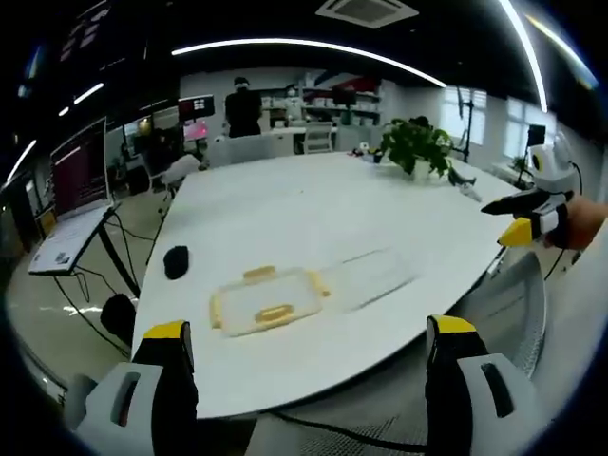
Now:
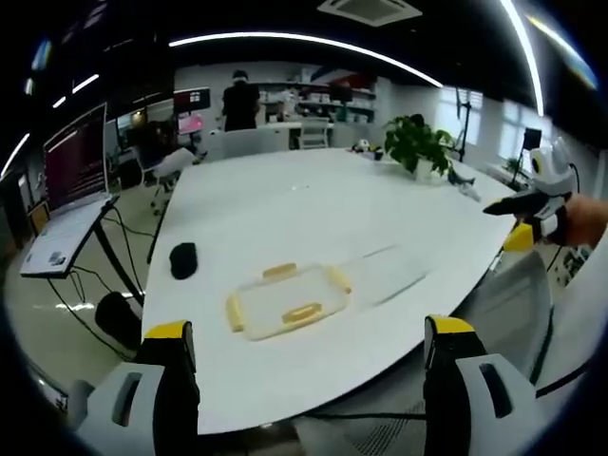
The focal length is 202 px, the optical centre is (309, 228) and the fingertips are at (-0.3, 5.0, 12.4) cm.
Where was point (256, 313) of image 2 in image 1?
[234, 311]
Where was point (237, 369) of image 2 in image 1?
[213, 362]
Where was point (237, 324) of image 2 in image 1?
[216, 321]
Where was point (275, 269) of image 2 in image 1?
[254, 271]
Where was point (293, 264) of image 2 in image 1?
[272, 267]
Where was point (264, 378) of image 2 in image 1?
[235, 372]
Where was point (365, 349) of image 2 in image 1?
[338, 352]
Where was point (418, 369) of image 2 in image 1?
[400, 374]
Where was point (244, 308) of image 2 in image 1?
[224, 307]
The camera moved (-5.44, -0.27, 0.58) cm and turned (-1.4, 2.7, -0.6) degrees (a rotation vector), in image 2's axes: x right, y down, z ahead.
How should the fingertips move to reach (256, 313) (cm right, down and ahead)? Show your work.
In image 1: (234, 311)
Lens distortion: too large to triangulate
Estimated depth ≈ 29.2 cm
Right of the camera ≈ -8.4 cm
Down from the camera ≈ 13.4 cm
Offset = (right, down, depth) - fingertips = (-8.4, 13.4, 29.2) - (-0.3, 5.0, 12.4) = (-8.1, 8.4, 16.8) cm
Between the fingers? no
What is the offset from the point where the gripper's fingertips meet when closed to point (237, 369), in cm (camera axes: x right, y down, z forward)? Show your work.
In image 1: (213, 362)
Lens distortion: too large to triangulate
Estimated depth ≈ 21.1 cm
Right of the camera ≈ -9.6 cm
Down from the camera ≈ 18.9 cm
Offset = (right, down, depth) - fingertips = (-9.6, 18.9, 21.1) - (-0.3, 5.0, 12.4) = (-9.3, 13.9, 8.7) cm
Between the fingers? no
